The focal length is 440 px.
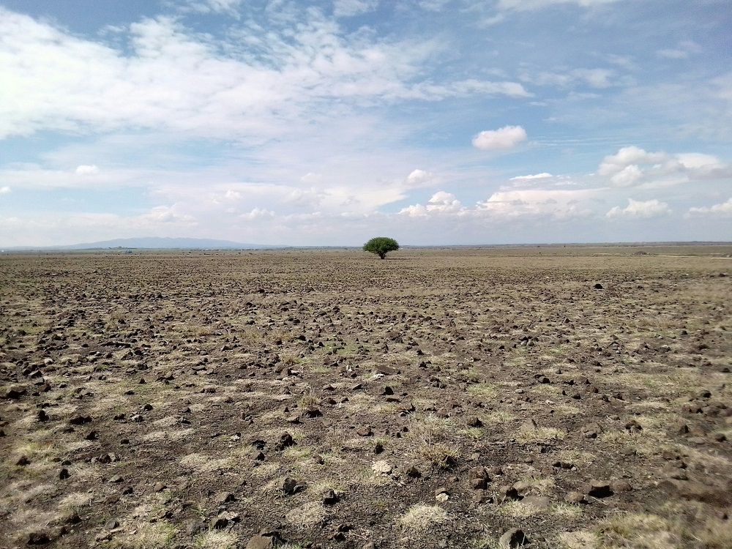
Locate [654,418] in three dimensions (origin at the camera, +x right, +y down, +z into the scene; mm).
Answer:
(4836, 2409, 7316)

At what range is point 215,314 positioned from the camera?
19.4 meters

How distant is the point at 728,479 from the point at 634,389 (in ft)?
12.2

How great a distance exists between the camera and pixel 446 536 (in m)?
4.40

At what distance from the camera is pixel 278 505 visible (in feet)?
16.2

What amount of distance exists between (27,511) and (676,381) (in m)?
11.3

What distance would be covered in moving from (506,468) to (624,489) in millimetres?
1324

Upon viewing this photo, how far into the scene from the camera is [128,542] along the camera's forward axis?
4.30 m

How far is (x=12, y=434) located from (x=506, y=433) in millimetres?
7734

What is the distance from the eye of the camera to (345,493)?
518 centimetres

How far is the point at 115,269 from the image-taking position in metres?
61.2

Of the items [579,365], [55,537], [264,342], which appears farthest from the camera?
[264,342]

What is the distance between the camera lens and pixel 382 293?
28.9 metres

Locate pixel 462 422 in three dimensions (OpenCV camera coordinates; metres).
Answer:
(1.61, 2.47, 7.27)

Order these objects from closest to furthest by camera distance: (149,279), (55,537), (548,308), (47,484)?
(55,537) < (47,484) < (548,308) < (149,279)

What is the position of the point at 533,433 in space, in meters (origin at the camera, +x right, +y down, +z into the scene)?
(2.58, 2.45, 6.73)

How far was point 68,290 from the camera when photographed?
29719 mm

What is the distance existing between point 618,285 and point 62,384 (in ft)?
113

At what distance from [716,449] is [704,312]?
15.7 meters

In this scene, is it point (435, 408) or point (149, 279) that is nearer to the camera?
point (435, 408)

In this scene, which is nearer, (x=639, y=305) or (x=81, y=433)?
(x=81, y=433)

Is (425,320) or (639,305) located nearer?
(425,320)

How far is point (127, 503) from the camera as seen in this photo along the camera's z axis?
4.99m
